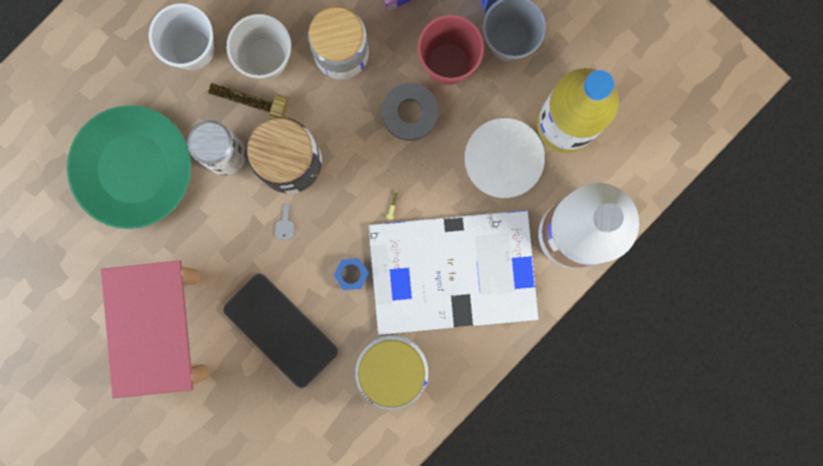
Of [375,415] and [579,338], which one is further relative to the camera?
[579,338]

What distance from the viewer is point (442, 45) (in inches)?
66.58

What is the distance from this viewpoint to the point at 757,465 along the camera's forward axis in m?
2.528

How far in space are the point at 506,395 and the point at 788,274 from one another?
1.953 feet

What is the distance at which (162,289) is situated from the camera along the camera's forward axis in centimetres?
154.2

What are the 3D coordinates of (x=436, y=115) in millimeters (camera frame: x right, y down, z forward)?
(31, -150, 1671)

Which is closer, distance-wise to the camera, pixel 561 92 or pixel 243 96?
pixel 561 92

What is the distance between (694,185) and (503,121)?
0.976 meters

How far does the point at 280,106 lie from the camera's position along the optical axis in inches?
65.05

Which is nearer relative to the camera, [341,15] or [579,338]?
[341,15]

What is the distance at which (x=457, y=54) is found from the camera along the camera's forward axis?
1.690 meters

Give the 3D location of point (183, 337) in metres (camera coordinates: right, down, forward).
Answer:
(-0.266, 0.122, 1.539)

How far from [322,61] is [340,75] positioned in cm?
6.9

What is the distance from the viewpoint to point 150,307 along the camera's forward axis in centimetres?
154.1

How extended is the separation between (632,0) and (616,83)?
0.109 meters

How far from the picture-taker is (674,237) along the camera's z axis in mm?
2553

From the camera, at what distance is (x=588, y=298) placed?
100.24 inches
